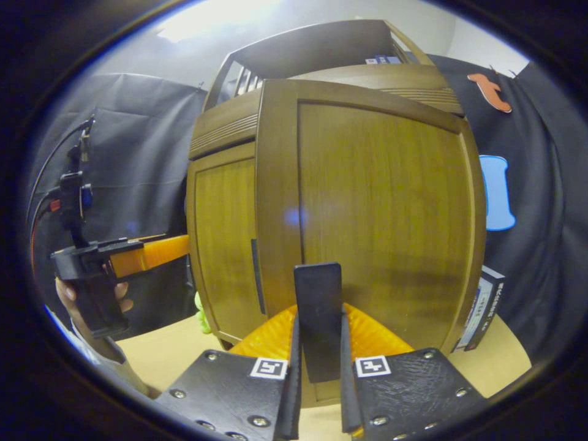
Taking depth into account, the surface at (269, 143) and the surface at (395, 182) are 3.8 in apart.
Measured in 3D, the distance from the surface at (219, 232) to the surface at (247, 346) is 9.3 in.
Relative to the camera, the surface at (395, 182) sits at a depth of 5.0 in.
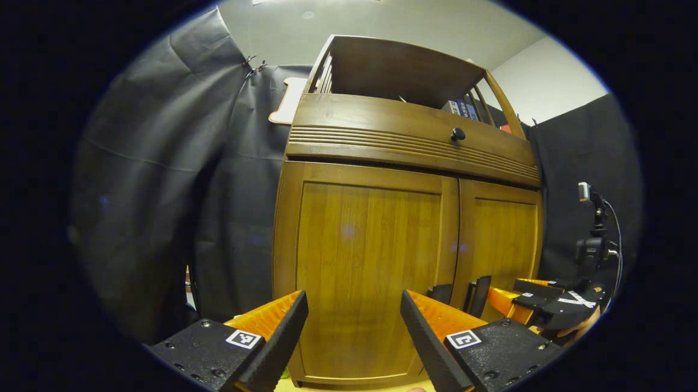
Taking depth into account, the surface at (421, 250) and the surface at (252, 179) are 24.2 in apart.
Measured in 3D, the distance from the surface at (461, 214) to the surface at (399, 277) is 5.6 in.
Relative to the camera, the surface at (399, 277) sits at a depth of 9.3 in.
